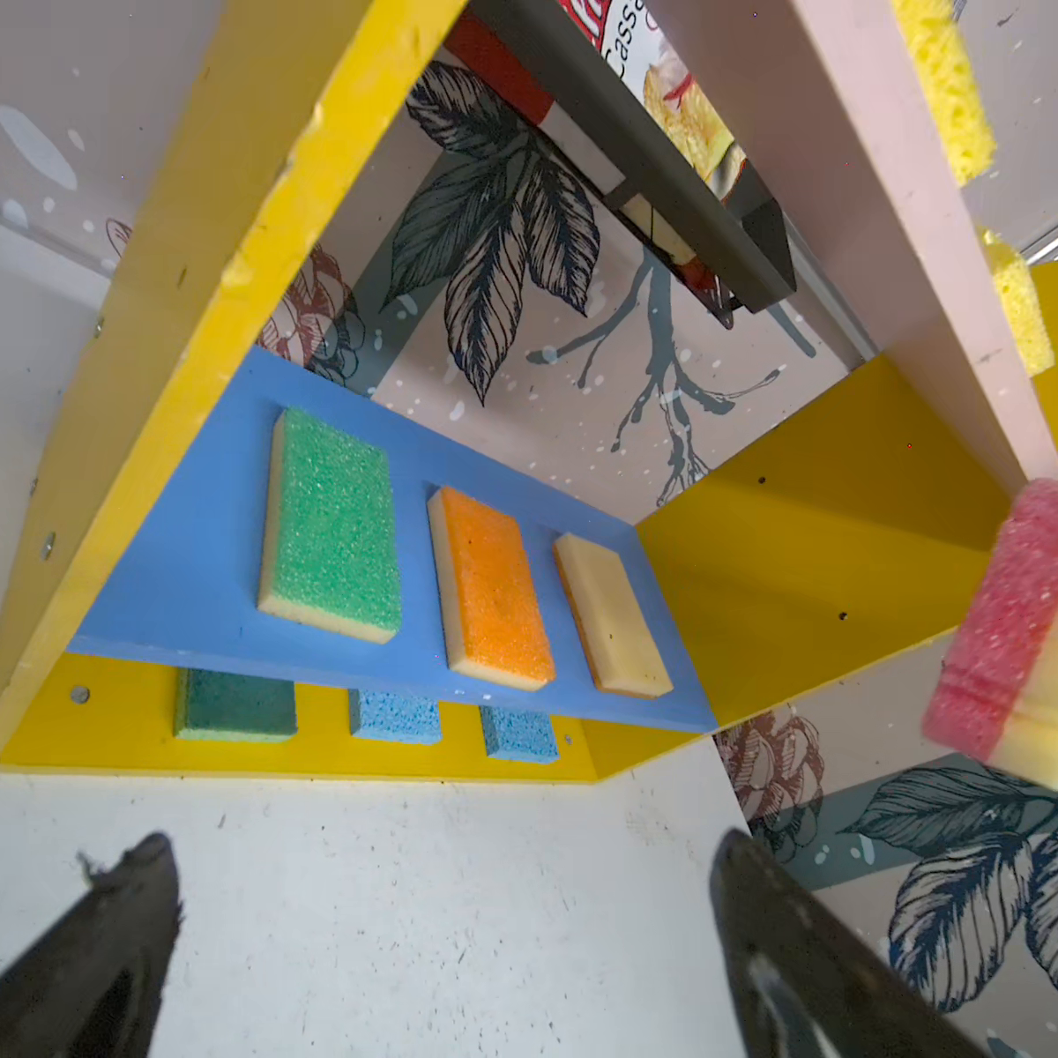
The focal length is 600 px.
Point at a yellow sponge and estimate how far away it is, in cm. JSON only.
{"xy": [954, 112], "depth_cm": 14.6}
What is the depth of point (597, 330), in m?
0.730
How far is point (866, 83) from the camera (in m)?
0.117
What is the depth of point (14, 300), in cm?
45.0
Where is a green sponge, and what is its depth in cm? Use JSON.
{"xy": [331, 556], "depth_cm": 29.5}
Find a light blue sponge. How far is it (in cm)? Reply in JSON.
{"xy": [519, 736], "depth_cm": 51.9}
